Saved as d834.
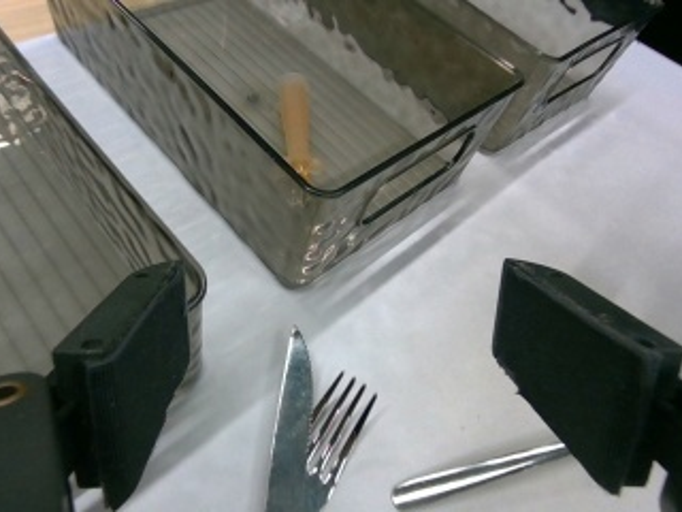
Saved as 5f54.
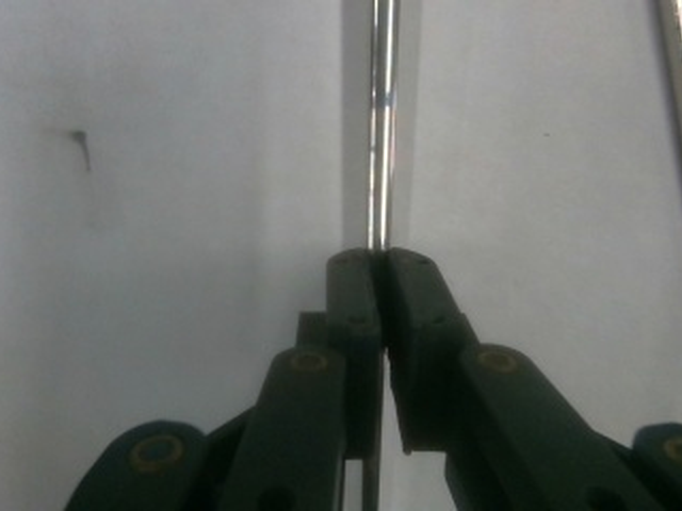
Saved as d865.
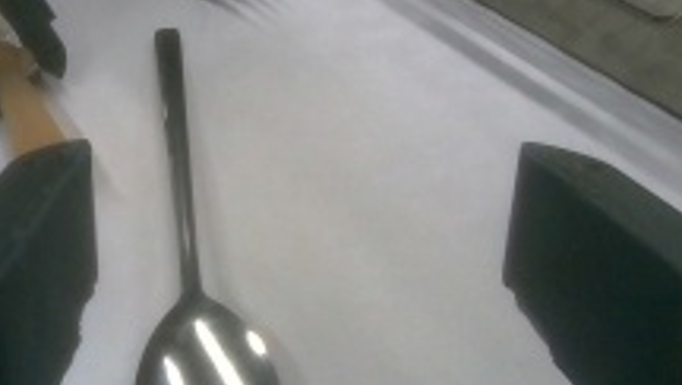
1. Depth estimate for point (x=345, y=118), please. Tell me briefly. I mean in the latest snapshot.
About 238mm from the camera.
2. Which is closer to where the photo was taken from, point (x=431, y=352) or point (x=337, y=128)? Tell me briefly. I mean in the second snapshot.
Going with point (x=431, y=352).
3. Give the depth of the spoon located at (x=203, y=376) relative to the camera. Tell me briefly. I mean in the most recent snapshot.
Around 170mm.
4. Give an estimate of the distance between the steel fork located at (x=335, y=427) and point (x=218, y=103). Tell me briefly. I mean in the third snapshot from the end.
Best guess: 149mm.
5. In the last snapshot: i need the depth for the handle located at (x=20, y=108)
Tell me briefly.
229mm, roughly.
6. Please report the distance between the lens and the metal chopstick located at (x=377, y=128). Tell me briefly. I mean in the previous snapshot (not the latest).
Roughly 112mm from the viewpoint.
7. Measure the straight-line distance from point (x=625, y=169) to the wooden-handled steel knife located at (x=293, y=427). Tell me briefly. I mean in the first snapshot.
Approximately 315mm.
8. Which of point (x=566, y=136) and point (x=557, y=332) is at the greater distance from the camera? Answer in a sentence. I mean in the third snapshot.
Point (x=566, y=136) is the farther one.
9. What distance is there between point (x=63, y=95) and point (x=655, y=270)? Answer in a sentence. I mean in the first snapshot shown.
I'd say 388mm.
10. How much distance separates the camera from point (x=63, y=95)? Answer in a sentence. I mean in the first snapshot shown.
The depth is 275mm.
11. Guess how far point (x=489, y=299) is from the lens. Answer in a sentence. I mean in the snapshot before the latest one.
I'd estimate 121mm.
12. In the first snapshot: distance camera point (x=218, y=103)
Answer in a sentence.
That's 191mm.
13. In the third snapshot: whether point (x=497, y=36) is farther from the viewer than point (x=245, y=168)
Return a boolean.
true
